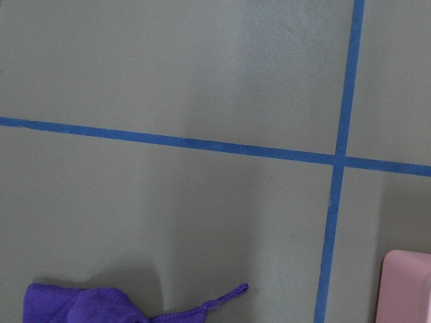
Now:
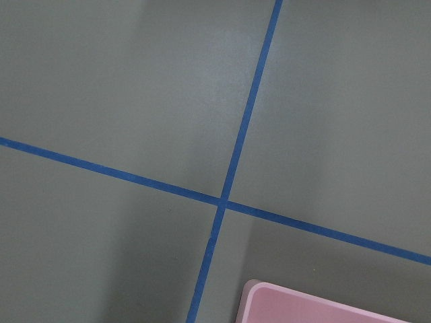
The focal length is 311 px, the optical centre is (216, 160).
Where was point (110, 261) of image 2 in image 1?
[213, 247]
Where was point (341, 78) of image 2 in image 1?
out of view
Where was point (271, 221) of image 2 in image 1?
[408, 173]
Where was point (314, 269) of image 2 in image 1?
out of view
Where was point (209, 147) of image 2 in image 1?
[309, 90]
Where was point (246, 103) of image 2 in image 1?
[351, 20]
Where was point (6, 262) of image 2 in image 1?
[101, 262]
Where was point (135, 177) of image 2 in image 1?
[222, 145]
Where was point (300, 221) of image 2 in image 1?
out of view
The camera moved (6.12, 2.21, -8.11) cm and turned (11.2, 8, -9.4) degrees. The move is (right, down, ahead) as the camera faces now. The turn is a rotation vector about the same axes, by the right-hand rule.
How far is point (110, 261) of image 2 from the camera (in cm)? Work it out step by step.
Same point in image 1: (213, 247)
Lens distortion: small
Corrected for the turn = (213, 247) rotated by (-11.2, -8, 9.4) degrees = (146, 313)
Disparity in y = 313 − 261 = 52 px
Pixels from centre = 313 − 160 = 153 px
Depth = (focal length × move down − pixels from centre × move ahead) / disparity = (311 × 2.21 − 153 × (-8.11)) / 52 = (687.31 − (-1240.83)) / 52 = 1928.14 / 52 = 37.1 cm
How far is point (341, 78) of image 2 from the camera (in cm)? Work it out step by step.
Same point in image 1: out of view, so can't triangulate
Depth by eye ≈ 42.9 cm
